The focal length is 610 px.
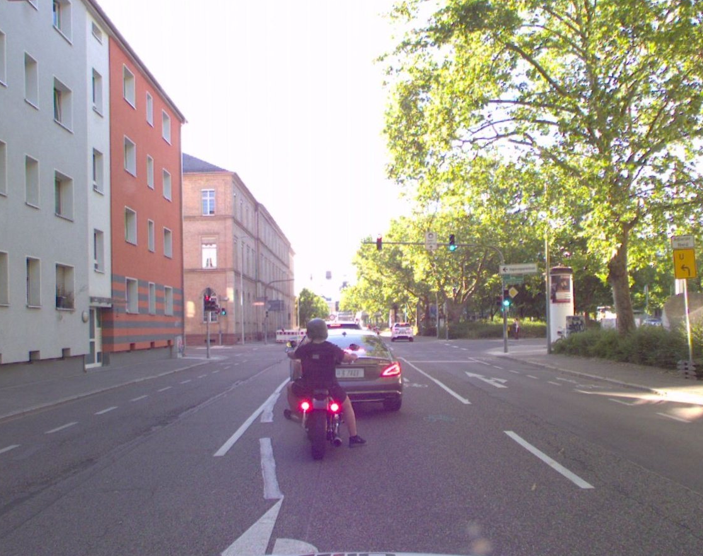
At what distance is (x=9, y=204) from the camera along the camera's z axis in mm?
15521

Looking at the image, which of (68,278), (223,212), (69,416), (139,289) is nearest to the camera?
(69,416)

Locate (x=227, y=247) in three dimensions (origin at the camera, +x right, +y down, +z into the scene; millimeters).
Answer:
(-9919, -2267, 48655)

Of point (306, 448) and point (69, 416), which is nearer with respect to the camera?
point (306, 448)

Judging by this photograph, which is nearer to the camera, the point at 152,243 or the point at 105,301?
the point at 105,301

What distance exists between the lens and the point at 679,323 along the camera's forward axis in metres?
17.7

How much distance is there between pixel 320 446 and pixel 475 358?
20.5 metres

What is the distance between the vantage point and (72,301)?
18.8 meters

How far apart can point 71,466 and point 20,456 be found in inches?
36.1

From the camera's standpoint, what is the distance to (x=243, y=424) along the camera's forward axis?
369 inches

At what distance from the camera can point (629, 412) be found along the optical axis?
10270mm

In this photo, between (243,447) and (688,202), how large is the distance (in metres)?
18.7

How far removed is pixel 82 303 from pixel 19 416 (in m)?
8.65

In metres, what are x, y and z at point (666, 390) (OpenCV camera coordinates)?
(6.71, 2.39, 13.09)

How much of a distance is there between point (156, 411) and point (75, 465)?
461 centimetres

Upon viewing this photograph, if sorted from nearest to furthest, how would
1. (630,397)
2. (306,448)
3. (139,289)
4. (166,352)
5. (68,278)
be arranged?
(306,448) < (630,397) < (68,278) < (139,289) < (166,352)

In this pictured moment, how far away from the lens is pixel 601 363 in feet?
66.6

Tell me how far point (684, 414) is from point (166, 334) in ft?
75.9

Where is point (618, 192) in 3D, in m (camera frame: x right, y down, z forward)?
(7.63, -2.38, 17.94)

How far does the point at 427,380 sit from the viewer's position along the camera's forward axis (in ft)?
52.1

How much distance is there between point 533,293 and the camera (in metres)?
63.7

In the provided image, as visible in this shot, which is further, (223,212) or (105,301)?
(223,212)

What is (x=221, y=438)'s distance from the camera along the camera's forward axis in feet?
27.1
